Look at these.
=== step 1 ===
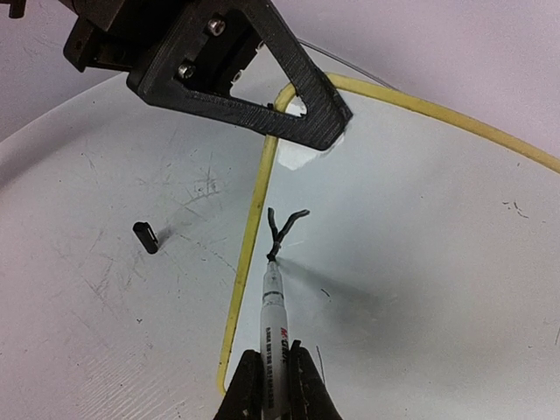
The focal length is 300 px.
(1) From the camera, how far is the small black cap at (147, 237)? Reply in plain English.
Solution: 25.3 cm or so.
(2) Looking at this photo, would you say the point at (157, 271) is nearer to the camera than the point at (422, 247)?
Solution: no
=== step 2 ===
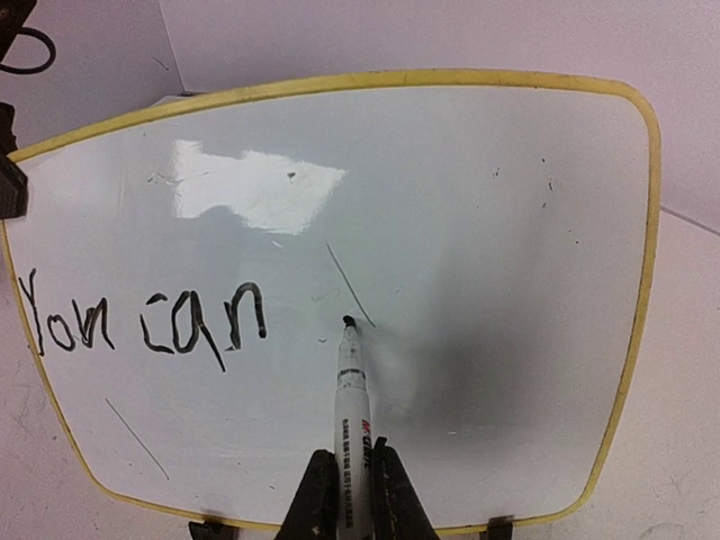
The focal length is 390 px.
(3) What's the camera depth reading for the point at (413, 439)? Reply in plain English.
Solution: Roughly 14.1 cm from the viewpoint.
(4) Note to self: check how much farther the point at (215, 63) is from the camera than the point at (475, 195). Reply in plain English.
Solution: 52.0 cm.
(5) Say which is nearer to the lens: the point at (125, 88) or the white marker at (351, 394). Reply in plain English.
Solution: The white marker at (351, 394) is the nearer one.
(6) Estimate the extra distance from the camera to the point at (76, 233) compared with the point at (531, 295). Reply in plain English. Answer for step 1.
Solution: The point at (76, 233) is 17.7 cm farther back.
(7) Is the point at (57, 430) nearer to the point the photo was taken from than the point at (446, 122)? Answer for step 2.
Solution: no
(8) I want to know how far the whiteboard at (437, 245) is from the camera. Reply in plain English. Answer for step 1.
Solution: About 10.9 cm.
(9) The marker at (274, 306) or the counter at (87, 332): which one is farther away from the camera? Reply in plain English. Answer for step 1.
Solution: The more distant is the counter.
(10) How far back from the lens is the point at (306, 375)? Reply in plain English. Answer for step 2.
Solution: The camera is 13.7 cm from the point at (306, 375).
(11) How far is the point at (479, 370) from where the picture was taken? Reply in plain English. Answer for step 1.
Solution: Roughly 11.9 cm from the viewpoint.
